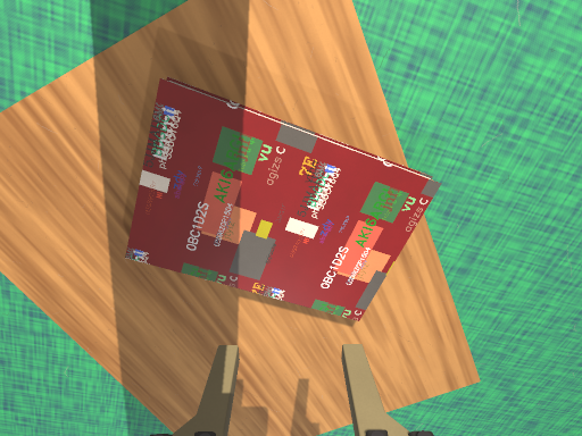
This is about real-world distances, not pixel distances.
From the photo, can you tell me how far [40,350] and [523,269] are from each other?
402 mm

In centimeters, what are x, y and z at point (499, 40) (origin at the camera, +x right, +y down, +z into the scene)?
(12.0, -10.2, 19.3)

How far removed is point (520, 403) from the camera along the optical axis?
33.9 centimetres

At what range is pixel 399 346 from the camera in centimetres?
29.8

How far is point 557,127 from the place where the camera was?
0.712 feet

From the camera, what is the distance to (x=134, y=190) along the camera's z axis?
0.225 meters

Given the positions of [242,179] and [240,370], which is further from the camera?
[240,370]

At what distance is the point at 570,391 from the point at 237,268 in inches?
14.00

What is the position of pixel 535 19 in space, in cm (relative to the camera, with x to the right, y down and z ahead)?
(13.8, -11.2, 18.9)

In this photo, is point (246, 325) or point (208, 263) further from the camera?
point (246, 325)

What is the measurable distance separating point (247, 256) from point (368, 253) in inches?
3.35

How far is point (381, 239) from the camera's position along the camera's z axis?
232 millimetres

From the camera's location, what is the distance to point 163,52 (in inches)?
7.46

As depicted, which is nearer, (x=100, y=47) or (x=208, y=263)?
(x=100, y=47)

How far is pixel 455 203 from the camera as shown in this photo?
238 mm

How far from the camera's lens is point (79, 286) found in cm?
25.7

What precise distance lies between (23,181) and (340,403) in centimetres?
32.2
